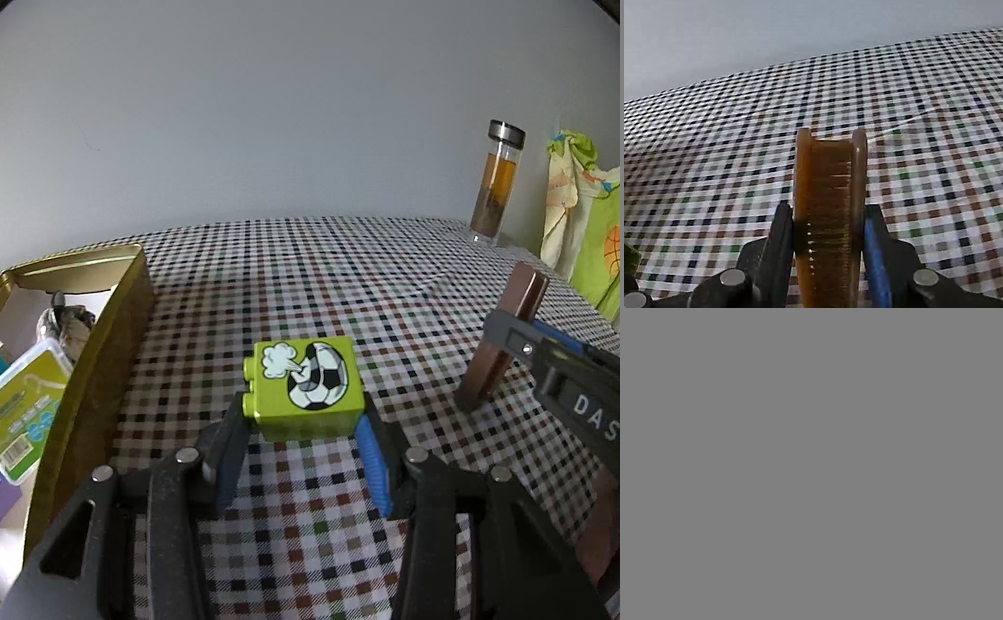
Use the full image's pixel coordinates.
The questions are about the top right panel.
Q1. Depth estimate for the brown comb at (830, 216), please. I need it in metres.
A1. ~0.111 m.

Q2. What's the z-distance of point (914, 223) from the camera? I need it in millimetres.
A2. ~185 mm.

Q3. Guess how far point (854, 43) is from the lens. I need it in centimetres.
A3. ~40.7 cm.

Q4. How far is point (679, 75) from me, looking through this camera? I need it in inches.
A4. ~17.2 in.

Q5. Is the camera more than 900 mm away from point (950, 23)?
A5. No.

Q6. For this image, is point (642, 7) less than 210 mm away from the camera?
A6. No.

